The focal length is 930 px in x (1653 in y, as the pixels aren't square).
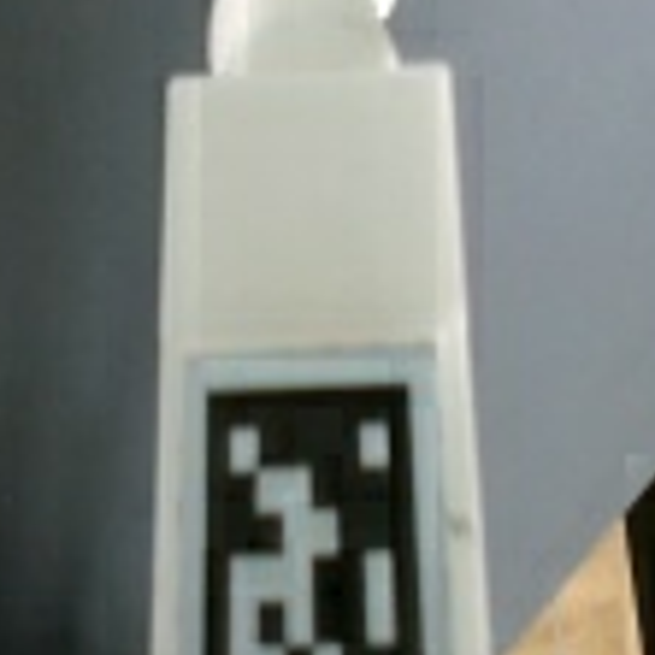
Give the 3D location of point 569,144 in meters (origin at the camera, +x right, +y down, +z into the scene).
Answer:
(0.068, -0.029, 0.269)

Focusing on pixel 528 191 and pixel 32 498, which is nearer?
pixel 528 191

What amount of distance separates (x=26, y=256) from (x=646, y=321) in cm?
19.6

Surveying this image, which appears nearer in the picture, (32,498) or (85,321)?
(85,321)

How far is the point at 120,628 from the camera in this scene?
0.396 meters

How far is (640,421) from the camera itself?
33.2 cm

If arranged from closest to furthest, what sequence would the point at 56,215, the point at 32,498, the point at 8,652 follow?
1. the point at 56,215
2. the point at 32,498
3. the point at 8,652

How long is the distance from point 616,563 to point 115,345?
1478 mm

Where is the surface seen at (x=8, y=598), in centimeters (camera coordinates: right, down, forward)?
(-13.4, 6.4, 38.3)

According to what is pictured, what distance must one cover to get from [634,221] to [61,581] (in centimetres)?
23.3

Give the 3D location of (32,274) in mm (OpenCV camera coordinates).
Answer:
(-93, -10, 289)

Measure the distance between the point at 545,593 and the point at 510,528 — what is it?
34mm

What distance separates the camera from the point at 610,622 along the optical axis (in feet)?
5.719

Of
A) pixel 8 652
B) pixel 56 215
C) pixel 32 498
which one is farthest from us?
pixel 8 652

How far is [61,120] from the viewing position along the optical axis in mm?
259

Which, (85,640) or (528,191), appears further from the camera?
(85,640)

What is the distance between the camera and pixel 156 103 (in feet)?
0.842

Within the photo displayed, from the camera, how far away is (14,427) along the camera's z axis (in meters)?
0.326

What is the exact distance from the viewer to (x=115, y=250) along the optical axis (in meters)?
0.284

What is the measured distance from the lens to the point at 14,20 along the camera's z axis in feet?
0.795

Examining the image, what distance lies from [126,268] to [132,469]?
0.067m

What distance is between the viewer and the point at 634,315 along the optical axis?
1.000 ft

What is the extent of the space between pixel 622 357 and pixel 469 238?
6.4 cm
